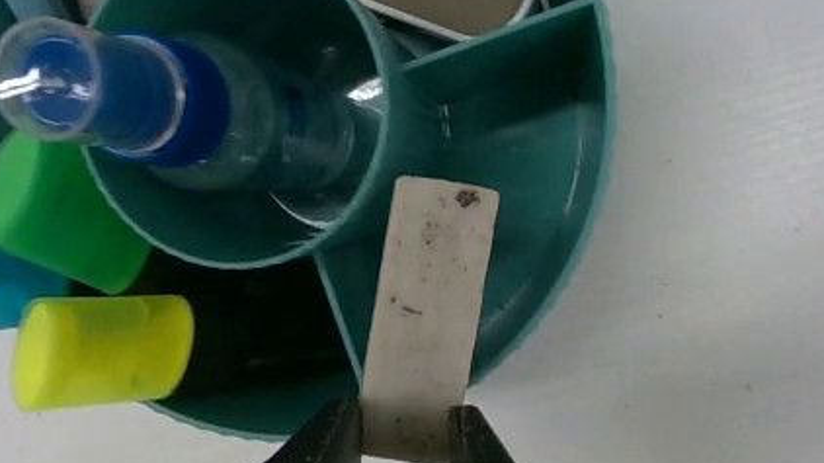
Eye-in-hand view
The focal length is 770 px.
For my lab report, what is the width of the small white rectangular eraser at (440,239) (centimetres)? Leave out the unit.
1.9

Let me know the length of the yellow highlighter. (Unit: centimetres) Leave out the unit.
3.7

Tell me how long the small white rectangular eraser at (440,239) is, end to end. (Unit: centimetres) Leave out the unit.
5.3

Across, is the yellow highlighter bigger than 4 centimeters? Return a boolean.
false

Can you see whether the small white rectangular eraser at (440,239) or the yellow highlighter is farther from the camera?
yellow highlighter

